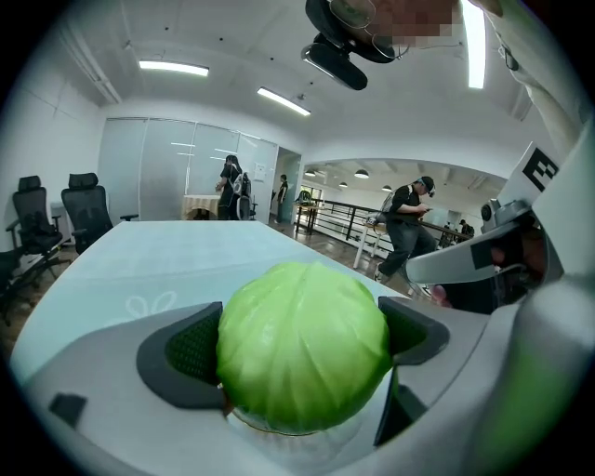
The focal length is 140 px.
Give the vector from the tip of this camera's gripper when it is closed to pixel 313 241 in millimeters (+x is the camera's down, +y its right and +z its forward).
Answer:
(48, 328, 2968)

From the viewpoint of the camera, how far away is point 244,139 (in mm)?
2783

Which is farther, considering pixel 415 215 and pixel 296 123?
pixel 296 123

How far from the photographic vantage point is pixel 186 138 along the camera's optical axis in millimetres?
2029

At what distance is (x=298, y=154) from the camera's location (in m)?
3.914

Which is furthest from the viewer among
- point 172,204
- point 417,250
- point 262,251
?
point 172,204

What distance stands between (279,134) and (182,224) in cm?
382.4

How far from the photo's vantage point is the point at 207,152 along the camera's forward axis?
240.3cm

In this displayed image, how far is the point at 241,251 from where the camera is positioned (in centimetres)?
40.3

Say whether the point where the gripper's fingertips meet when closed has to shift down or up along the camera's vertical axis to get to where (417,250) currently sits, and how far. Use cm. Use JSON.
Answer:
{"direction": "down", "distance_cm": 10.8}

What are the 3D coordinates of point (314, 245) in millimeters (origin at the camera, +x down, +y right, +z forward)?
(186, 325, 2795)

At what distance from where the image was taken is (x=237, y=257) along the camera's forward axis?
36.3 centimetres

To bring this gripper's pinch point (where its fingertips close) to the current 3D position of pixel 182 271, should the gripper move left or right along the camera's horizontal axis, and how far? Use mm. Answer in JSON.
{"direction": "left", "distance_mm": 256}

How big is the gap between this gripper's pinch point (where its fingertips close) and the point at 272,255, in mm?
323

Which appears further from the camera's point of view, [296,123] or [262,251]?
[296,123]

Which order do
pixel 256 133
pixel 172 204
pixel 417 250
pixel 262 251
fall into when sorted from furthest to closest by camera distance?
1. pixel 256 133
2. pixel 172 204
3. pixel 417 250
4. pixel 262 251

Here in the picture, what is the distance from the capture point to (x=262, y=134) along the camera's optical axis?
2996 millimetres

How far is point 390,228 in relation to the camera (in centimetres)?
151.1

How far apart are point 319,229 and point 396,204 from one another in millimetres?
2643

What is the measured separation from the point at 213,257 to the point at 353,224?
3403mm

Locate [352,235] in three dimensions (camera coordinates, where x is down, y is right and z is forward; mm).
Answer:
(-25, 1343, 3343)

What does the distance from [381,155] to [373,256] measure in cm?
211.7

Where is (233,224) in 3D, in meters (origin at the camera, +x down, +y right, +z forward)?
(-0.063, -0.337, 0.691)

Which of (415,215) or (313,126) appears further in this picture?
(313,126)

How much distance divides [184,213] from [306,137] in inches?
151.66

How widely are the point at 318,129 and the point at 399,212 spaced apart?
3.644 m

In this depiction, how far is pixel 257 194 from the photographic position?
11.322 ft
